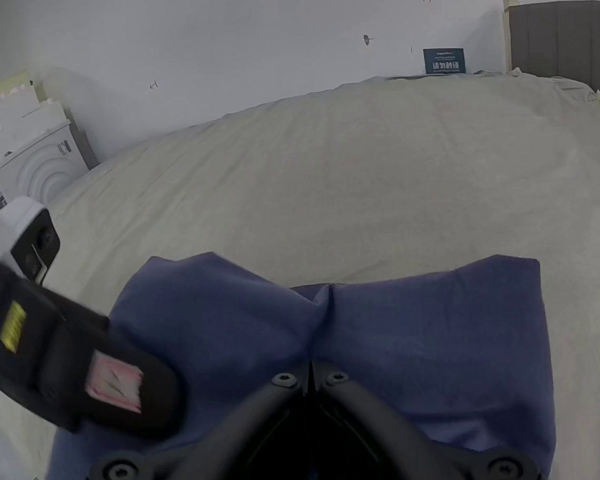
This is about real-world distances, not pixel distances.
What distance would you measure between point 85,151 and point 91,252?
1479 millimetres

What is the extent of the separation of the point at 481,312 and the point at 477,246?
6.8 centimetres

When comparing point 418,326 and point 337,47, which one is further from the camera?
point 337,47

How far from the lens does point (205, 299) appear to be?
13.7 centimetres

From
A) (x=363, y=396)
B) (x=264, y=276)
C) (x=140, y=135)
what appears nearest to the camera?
(x=363, y=396)

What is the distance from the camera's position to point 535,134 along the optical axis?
10.09 inches

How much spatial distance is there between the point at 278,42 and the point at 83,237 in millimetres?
982

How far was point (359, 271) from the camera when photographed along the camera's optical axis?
175mm

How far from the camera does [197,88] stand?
1.048m

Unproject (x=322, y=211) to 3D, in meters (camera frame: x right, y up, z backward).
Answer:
(0.020, 0.025, -0.240)

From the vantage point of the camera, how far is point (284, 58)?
3.064 feet

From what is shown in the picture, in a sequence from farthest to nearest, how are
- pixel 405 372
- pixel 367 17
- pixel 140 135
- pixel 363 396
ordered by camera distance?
pixel 140 135
pixel 367 17
pixel 405 372
pixel 363 396

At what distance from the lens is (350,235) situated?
0.679 feet

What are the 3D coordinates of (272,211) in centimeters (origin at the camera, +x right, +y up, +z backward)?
(-2.7, 2.8, -26.2)

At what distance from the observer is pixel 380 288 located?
139mm

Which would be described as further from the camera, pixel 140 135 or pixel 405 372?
pixel 140 135

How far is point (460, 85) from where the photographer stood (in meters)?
0.523

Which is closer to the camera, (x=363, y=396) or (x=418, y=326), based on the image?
(x=363, y=396)

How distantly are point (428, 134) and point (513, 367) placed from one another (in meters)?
0.309

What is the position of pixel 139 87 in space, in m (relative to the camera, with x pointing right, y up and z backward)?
(-0.802, 0.751, -1.055)

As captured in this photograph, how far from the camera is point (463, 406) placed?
9.2cm

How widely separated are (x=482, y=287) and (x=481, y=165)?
184 millimetres

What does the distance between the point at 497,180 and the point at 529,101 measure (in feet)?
1.147
